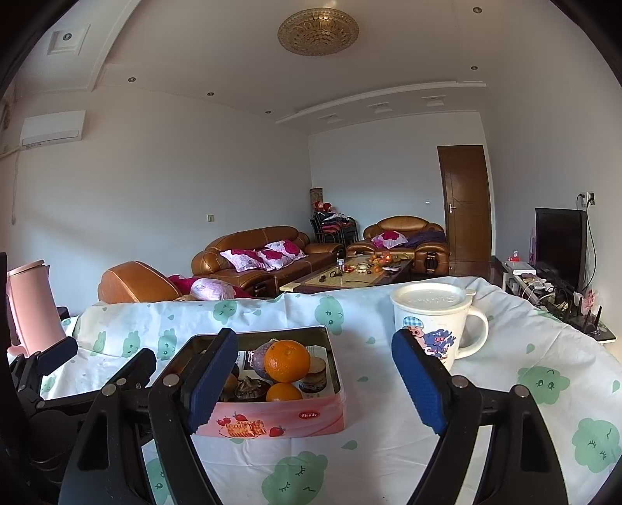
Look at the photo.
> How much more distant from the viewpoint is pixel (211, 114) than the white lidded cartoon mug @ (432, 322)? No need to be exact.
2.4 m.
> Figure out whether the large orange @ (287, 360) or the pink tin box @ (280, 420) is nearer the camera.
The pink tin box.
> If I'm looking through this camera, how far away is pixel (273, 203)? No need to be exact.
3.9 m.
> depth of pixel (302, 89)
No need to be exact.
2.8 m.
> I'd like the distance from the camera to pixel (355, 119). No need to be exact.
3.9 m.
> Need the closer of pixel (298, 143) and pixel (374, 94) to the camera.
Pixel (374, 94).
